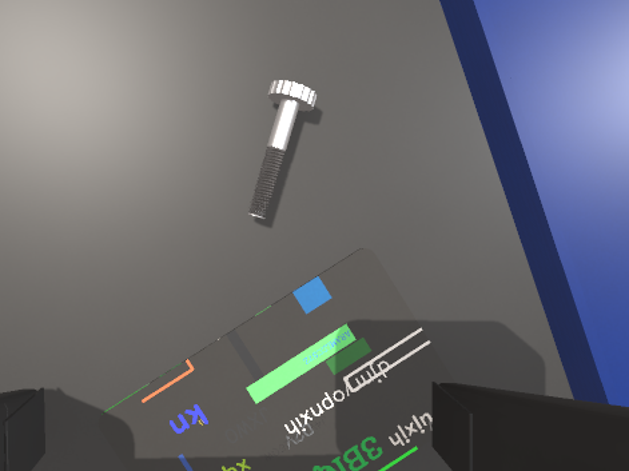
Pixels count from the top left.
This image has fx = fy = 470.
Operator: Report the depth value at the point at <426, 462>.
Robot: The camera's distance to the point at <426, 462> comes out to 135 mm.
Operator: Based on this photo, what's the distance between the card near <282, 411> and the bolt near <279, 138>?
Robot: Taking depth into account, the card near <282, 411> and the bolt near <279, 138> are 72 mm apart.
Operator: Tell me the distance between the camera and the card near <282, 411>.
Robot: The card near <282, 411> sits 125 mm from the camera.
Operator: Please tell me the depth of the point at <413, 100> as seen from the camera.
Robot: The point at <413, 100> is at a depth of 130 mm.
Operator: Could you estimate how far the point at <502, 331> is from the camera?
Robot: From the lens, the point at <502, 331> is about 137 mm away.
